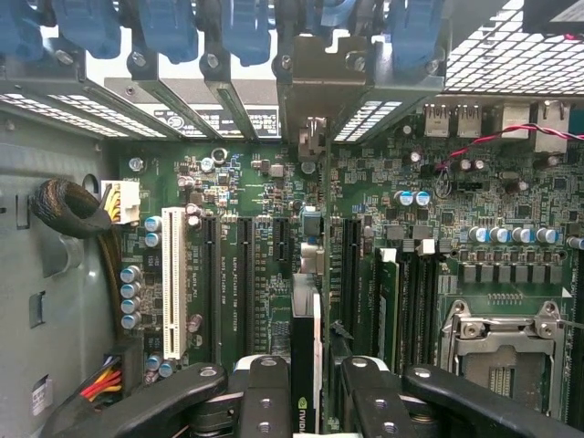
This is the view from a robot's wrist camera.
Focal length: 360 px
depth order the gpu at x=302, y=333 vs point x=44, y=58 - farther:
gpu at x=302, y=333
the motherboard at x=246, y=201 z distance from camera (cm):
21.1
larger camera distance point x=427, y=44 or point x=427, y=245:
point x=427, y=245
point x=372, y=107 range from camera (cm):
12.1
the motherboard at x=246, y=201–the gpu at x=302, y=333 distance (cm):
10.6
